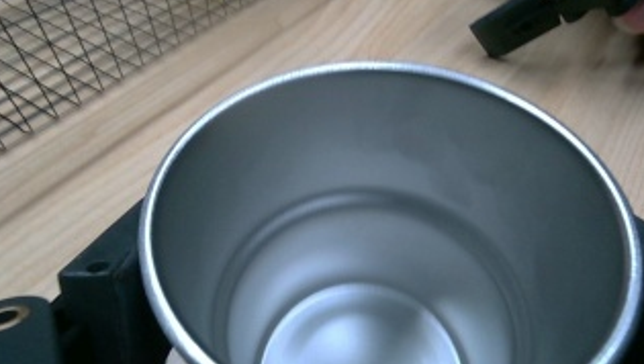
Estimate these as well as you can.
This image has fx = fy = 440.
| distance between point (99, 37) and the steel cup at pixel (389, 246) | 243 mm. |
| sensor-to-point (84, 346) distance | 64 mm. |
| distance from camera to point (524, 62) | 246 mm. |
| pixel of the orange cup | Not in the image. |
